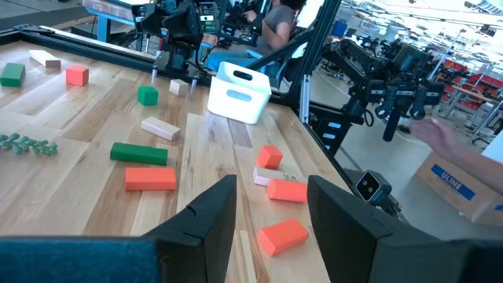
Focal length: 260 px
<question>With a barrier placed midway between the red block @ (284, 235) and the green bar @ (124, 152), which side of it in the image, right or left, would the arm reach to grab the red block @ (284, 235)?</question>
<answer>Right.</answer>
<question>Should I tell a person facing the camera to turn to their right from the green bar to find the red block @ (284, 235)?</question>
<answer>No.</answer>
